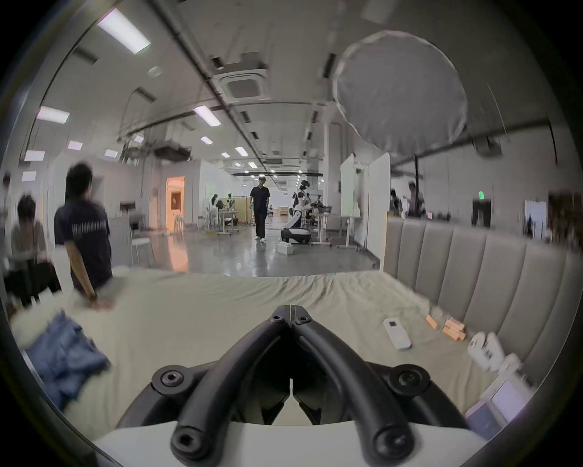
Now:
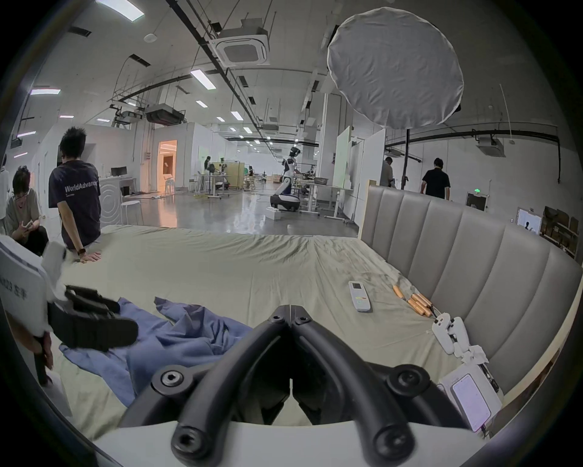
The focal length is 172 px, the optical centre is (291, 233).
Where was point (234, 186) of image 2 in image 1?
[242, 221]
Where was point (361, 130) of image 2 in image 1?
[363, 155]
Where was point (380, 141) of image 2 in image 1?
[385, 166]
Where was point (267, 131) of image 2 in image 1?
[272, 165]
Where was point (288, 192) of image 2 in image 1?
[298, 225]
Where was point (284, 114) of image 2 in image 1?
[287, 147]
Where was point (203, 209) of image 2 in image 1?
[213, 246]
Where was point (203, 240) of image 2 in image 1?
[225, 287]
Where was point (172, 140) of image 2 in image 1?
[179, 177]
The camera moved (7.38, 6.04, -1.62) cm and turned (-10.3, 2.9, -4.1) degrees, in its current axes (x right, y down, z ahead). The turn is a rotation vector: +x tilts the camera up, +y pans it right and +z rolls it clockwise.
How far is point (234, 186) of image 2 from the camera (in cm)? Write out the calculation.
In image 1: (242, 221)
Lens distortion: small
Corrected for the turn = (242, 221) rotated by (10.3, -2.9, 4.1) degrees = (233, 185)
Shift in x = 233 − 234 = -1 px, too small to triangulate
Estimated depth ≈ 649.9 cm
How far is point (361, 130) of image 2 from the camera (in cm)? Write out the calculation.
In image 1: (363, 155)
Lens distortion: too large to triangulate
Estimated depth ≈ 538.2 cm
